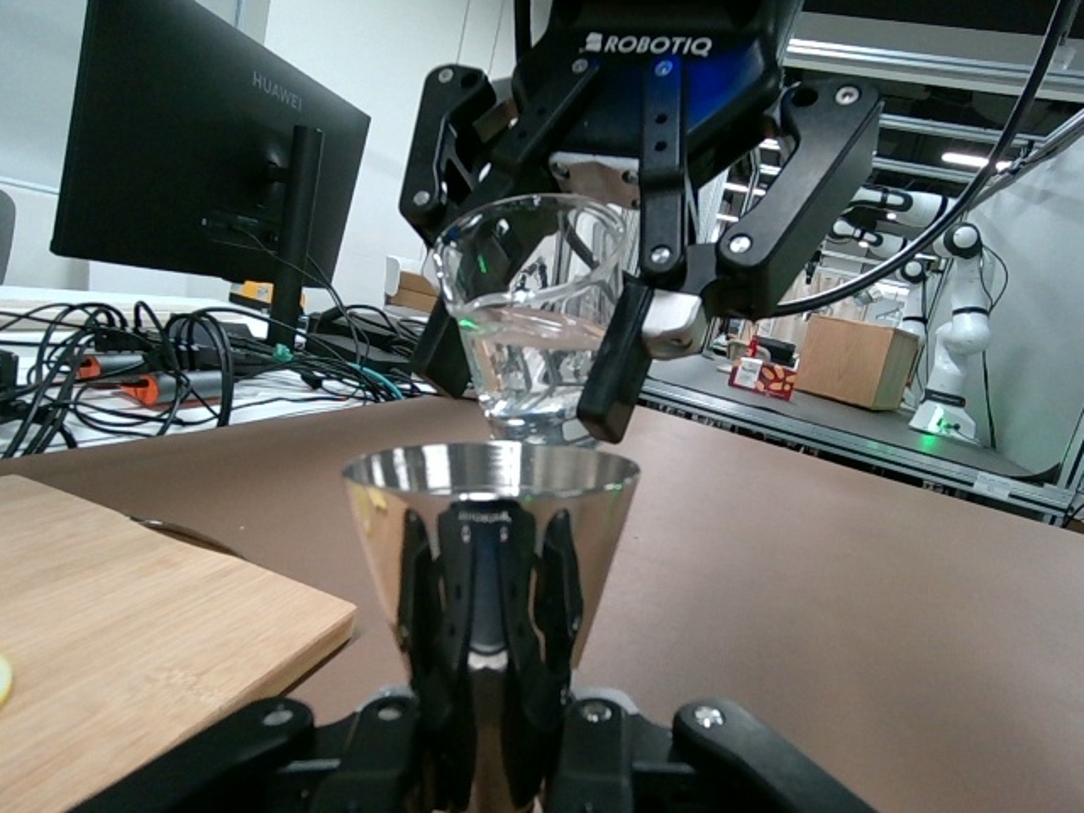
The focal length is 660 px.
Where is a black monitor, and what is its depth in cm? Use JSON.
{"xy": [212, 161], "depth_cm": 84.5}
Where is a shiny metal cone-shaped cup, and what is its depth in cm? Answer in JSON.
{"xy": [486, 537], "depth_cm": 9.3}
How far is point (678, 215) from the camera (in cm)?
18.9
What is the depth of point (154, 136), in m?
0.758
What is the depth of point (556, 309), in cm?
18.4
